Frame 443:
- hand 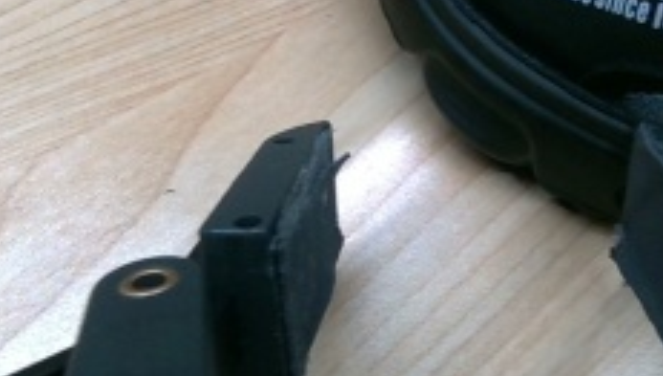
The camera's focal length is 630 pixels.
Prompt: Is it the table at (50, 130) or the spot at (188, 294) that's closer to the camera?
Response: the spot at (188, 294)

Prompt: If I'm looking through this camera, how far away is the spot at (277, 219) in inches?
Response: 2.8 in

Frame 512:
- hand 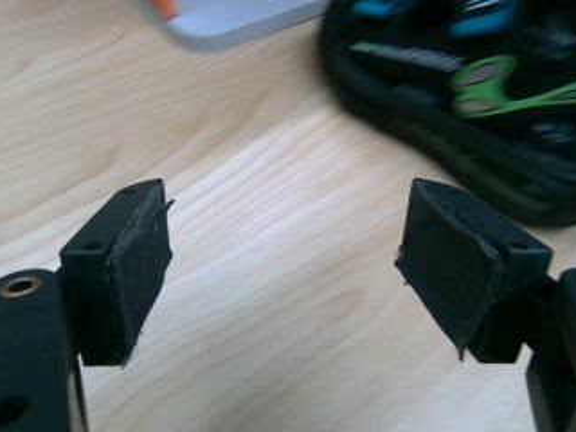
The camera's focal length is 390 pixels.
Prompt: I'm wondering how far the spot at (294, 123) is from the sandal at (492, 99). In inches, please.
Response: 3.9 in

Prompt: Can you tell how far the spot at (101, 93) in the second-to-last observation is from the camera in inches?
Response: 5.3 in

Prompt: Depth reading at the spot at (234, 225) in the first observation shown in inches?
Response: 2.8 in

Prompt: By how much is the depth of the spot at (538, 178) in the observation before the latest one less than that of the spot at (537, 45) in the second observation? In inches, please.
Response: 2.6 in

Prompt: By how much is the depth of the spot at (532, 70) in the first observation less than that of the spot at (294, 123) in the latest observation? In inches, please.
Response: 5.2 in

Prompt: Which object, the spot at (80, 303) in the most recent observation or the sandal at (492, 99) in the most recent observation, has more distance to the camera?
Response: the sandal at (492, 99) in the most recent observation

